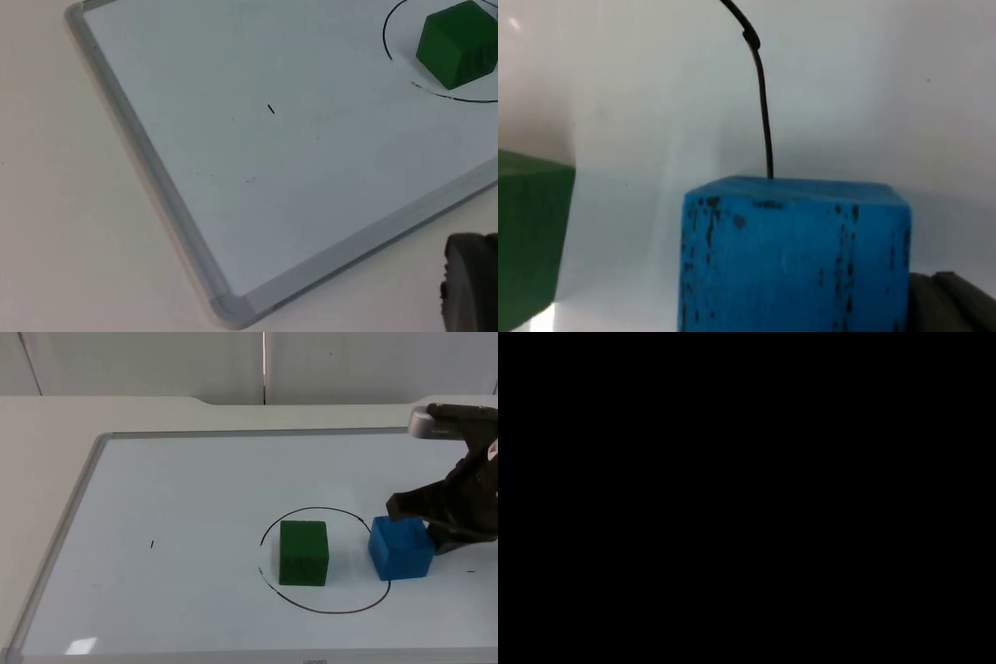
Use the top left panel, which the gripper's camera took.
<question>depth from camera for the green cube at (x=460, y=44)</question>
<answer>Roughly 47.7 centimeters.</answer>
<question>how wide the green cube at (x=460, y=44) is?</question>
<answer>Roughly 7.5 centimeters.</answer>
